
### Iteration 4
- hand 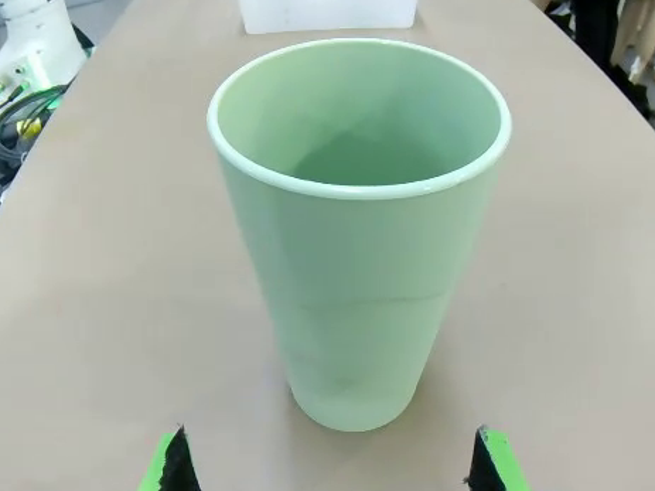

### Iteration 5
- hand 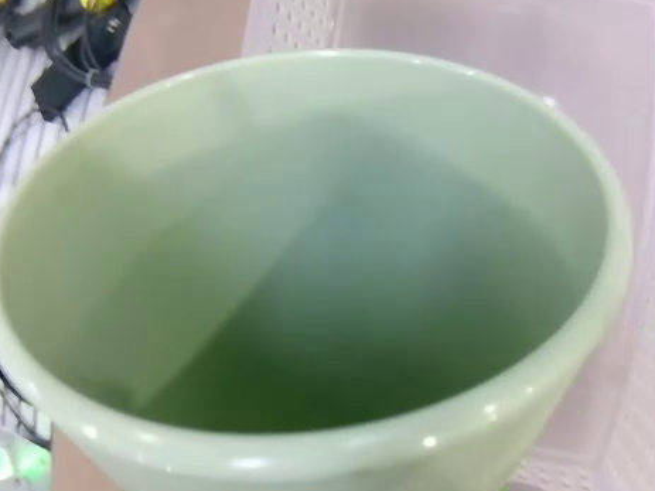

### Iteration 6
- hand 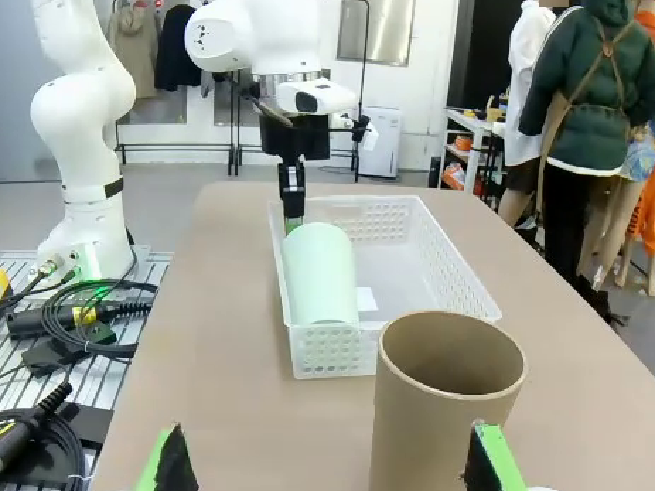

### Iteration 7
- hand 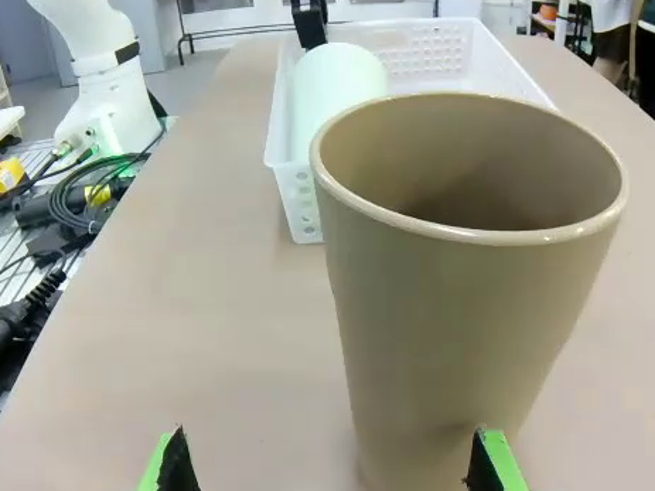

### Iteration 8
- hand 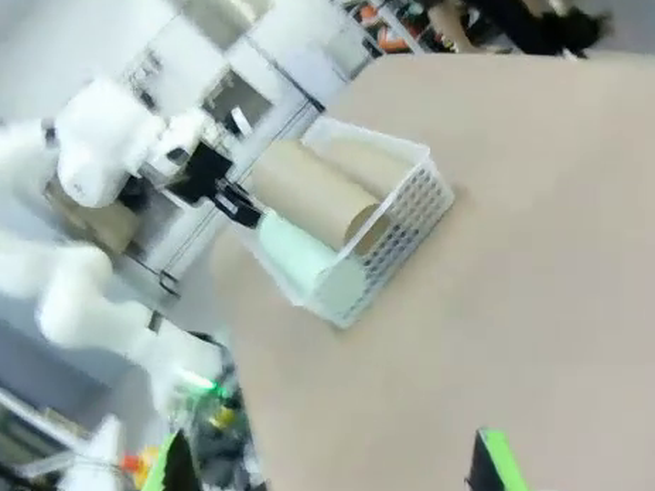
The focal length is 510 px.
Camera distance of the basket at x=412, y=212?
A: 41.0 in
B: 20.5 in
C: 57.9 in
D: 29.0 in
B
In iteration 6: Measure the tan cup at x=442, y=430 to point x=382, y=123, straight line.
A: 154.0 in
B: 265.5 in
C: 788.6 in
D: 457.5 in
A
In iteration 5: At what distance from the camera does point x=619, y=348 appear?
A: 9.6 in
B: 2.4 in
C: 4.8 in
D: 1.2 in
A
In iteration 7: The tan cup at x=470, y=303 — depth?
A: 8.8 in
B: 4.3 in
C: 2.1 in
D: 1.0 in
B
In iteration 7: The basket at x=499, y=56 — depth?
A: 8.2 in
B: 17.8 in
B
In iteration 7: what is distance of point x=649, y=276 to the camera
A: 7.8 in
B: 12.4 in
B
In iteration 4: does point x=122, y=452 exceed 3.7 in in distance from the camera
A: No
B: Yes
B
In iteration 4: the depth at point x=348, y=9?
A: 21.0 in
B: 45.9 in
A
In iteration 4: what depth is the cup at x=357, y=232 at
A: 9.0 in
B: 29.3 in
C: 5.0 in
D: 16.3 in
C
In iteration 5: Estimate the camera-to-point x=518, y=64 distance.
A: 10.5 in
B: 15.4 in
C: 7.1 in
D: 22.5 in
A
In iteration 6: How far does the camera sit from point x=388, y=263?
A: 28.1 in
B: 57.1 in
A
